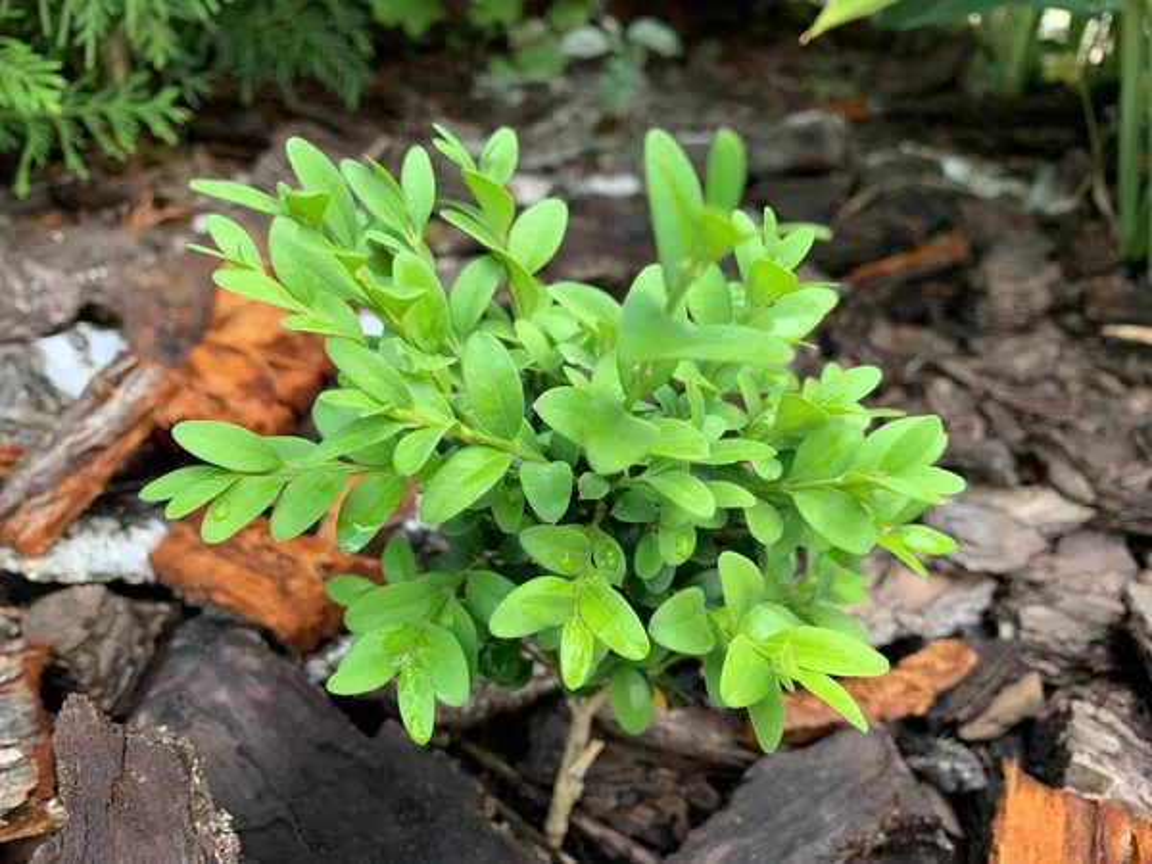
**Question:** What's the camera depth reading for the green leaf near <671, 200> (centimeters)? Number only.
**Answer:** 26.6

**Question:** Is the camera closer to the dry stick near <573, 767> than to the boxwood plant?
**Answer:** no

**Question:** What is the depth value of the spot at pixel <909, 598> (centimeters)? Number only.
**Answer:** 46.2

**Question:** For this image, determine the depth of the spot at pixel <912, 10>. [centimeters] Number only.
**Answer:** 55.2

